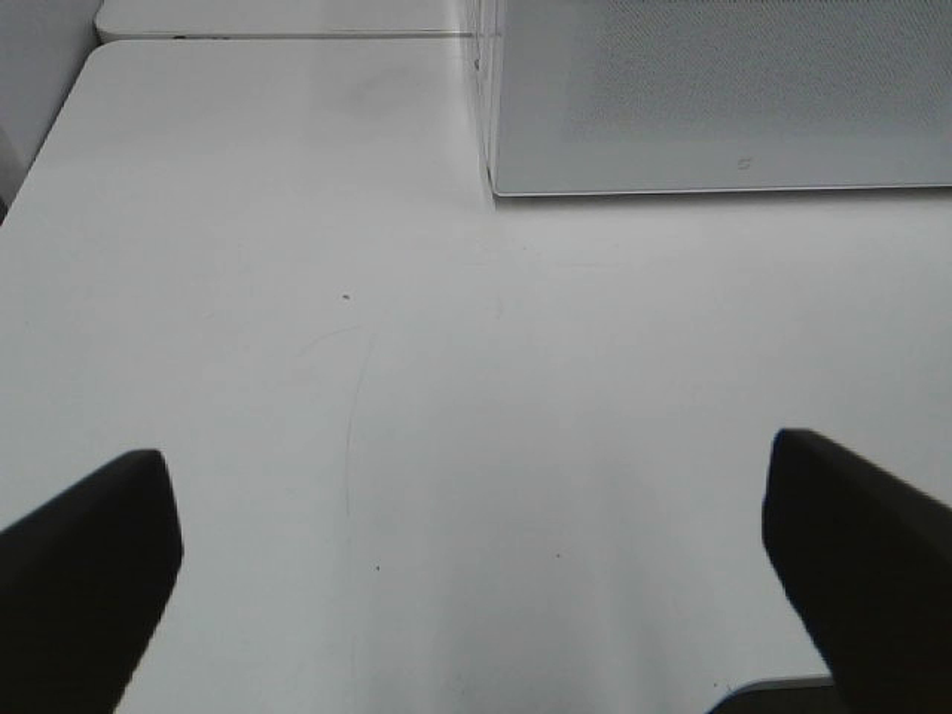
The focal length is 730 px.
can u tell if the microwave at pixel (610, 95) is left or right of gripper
Right
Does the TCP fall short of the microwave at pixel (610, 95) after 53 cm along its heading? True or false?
False
